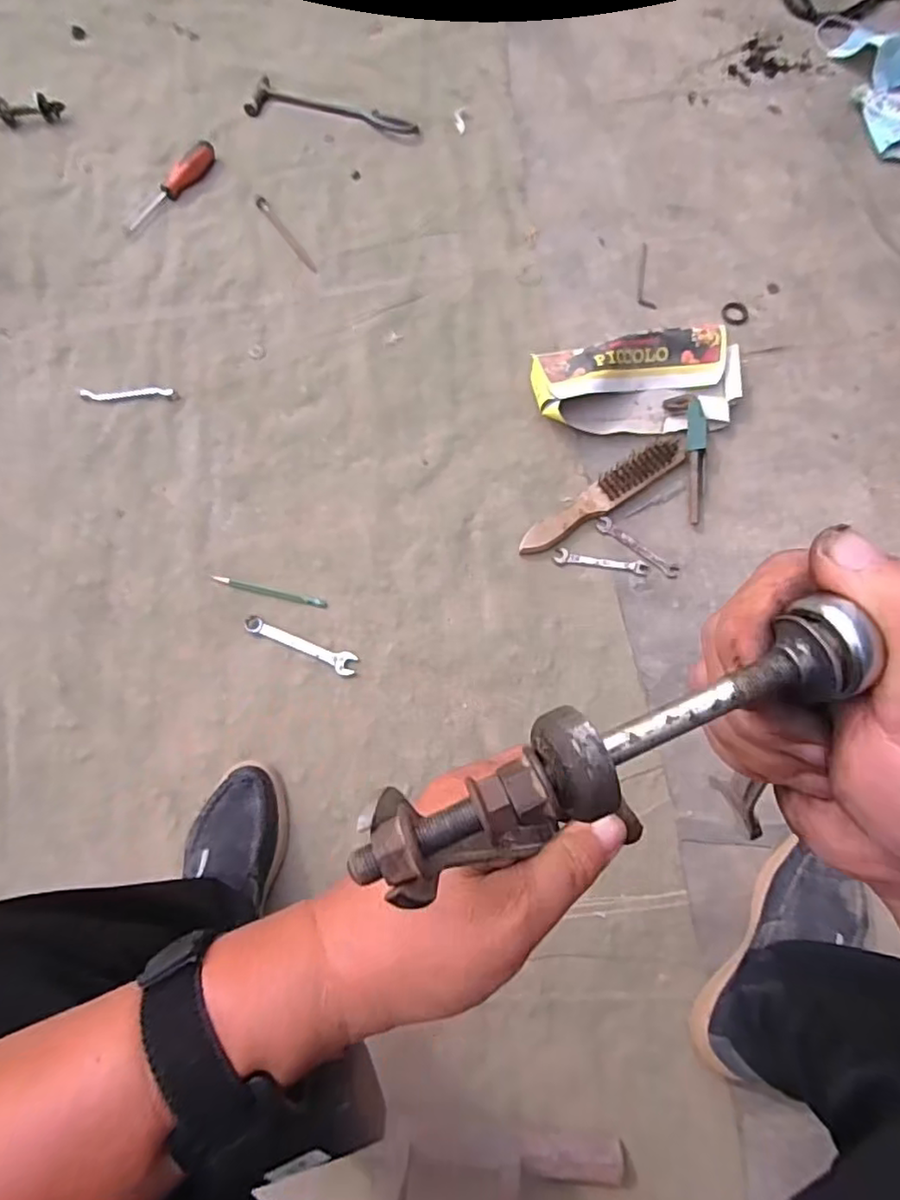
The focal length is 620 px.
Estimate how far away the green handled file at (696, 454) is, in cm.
82.9
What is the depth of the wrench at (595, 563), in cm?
80.7
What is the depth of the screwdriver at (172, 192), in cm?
97.1
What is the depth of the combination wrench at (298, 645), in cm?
79.6
